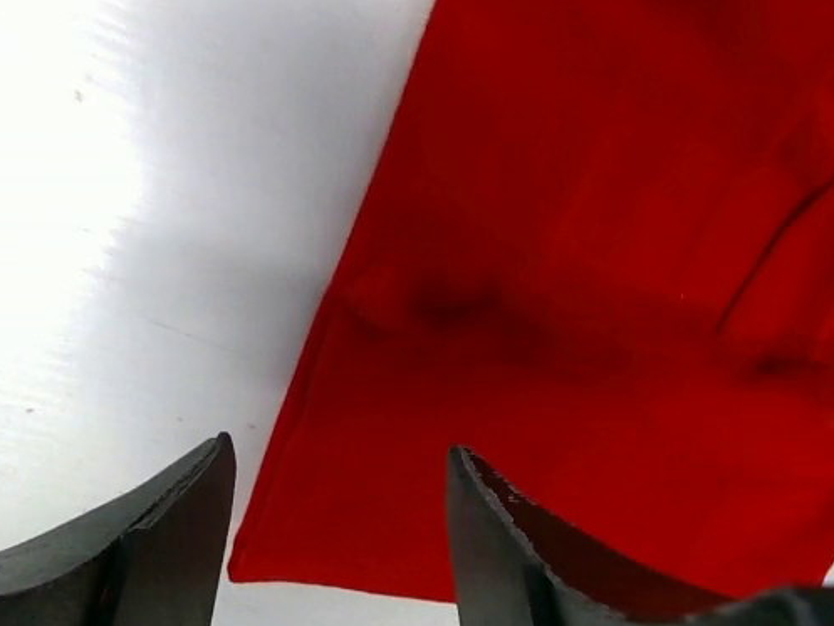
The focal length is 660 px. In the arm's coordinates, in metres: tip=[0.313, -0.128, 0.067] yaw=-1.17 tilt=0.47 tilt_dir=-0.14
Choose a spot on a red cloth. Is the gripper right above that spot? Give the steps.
Red cloth: pixel (615, 277)
Going straight down, the gripper lands at: (299, 352)
Gap right in the image ≈ 0.094 m
Gap up in the image ≈ 0.021 m
Image right, in the arm's axes = (cos(yaw), sin(yaw)) = (cos(-1.17), sin(-1.17)) = (0.390, -0.921)
Image up, in the arm's axes = (-sin(yaw), cos(yaw)) = (0.921, 0.390)
Move = gap right × image right + gap up × image up = 0.094 × (0.390, -0.921) + 0.021 × (0.921, 0.390) = (0.056, -0.078) m
New position = tip + move = (0.313, -0.128) + (0.056, -0.078) = (0.369, -0.206) m
Length of the move = √(0.056² + (-0.078)²) = 0.096 m
Lined up (within 0.02 m)? 0.096 ≥ 0.02, so no
